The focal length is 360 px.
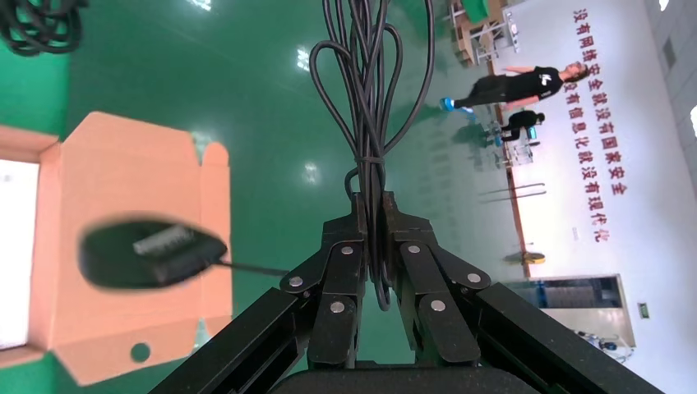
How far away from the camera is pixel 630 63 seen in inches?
191.77

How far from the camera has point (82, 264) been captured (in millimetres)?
402

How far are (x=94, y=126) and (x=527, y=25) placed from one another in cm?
633.0

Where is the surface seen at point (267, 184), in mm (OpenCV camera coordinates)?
(-167, -34, 718)

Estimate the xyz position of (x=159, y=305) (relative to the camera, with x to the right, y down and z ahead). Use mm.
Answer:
(-245, 134, 454)

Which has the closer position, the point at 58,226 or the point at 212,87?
the point at 58,226

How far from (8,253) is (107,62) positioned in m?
0.289

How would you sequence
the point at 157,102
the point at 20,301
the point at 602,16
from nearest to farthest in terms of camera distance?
the point at 20,301 < the point at 157,102 < the point at 602,16

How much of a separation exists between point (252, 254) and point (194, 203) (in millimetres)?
150

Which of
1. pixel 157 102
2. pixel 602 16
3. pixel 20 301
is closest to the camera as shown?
pixel 20 301

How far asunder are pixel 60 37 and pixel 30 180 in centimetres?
19.5

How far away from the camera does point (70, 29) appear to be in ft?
1.561

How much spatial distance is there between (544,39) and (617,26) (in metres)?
0.906

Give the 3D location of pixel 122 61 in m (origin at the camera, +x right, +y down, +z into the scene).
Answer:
(-0.345, -0.210, 0.535)

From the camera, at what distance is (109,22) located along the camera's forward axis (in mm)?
530

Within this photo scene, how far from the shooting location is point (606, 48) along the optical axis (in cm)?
498.8

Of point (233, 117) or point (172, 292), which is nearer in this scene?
point (172, 292)

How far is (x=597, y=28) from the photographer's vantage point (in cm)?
503.7

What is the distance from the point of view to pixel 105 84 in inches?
19.97

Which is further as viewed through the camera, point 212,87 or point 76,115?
point 212,87

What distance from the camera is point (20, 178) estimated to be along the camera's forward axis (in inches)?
16.26

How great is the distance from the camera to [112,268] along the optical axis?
16.68 inches

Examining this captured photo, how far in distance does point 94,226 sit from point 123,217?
3.5 cm
